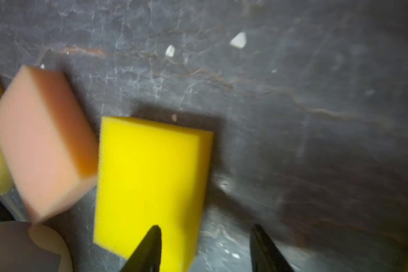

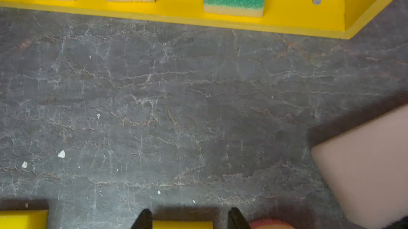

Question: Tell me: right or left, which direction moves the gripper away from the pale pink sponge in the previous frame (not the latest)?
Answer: right

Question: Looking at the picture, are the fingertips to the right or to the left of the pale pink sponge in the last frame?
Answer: left

